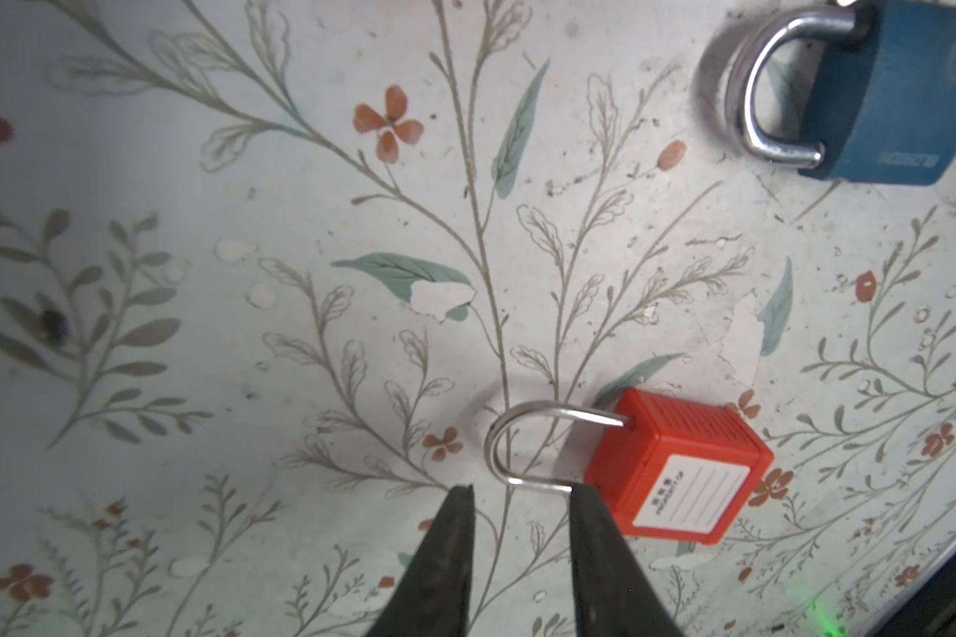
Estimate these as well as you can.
If this photo were mirrored left to right, would the padlock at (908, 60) end up on the left half?
A: yes B: no
Answer: A
Viewing the camera frame through a mirror by mistake, on which side of the gripper would the padlock seem to be, left or right?
A: left B: right
Answer: A
